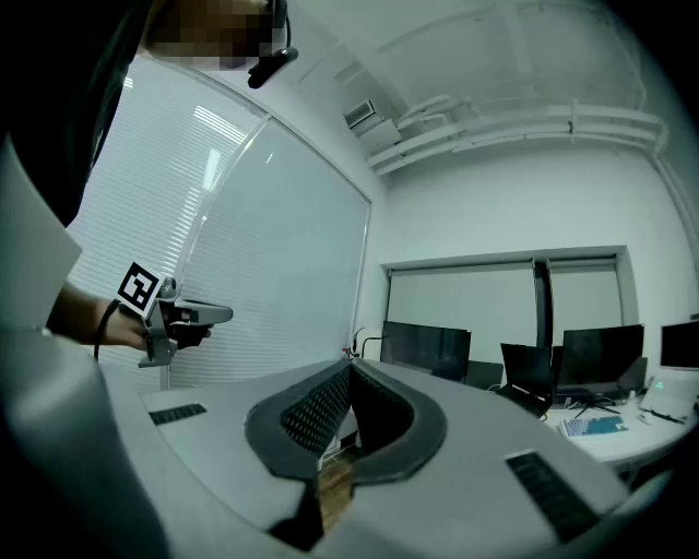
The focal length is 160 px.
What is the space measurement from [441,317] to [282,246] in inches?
52.20

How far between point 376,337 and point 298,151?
59.47 inches

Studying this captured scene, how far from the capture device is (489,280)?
108.7 cm

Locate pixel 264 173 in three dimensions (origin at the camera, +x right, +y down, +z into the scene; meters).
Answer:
(-0.519, -0.629, 0.828)

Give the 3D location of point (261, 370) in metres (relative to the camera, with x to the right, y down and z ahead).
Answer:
(-0.492, 0.513, 0.771)

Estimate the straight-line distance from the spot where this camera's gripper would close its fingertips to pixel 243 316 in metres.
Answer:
0.844

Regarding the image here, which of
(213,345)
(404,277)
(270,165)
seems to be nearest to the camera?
(213,345)

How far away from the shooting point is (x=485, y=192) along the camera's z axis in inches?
44.16

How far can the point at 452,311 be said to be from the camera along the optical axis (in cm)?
122.0

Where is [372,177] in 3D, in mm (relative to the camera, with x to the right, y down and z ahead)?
(244, -1119, 1667)

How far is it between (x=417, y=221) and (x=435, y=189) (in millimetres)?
410

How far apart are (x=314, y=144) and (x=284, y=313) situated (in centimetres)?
124.5

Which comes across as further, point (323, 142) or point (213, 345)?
point (323, 142)

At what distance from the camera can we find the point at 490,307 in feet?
3.380

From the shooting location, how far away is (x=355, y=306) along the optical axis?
138.1cm

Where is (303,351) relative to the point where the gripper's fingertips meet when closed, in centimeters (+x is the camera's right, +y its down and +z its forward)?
(-30.3, 42.2, 88.2)

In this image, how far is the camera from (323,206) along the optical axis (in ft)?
3.843

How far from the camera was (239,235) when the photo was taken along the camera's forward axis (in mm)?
741

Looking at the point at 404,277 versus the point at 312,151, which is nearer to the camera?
the point at 312,151

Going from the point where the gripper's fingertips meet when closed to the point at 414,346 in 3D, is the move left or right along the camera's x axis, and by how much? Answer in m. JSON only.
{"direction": "right", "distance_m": 0.439}

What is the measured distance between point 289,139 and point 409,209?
1.292m

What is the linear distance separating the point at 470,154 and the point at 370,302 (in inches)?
75.21

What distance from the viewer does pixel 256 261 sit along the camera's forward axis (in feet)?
2.645

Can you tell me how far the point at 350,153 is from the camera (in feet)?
4.577

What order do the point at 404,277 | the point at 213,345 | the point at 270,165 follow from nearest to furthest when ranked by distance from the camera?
the point at 213,345
the point at 270,165
the point at 404,277

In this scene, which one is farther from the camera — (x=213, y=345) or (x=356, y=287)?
(x=356, y=287)

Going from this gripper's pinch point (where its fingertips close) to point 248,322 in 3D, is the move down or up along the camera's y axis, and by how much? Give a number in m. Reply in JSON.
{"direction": "down", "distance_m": 0.181}
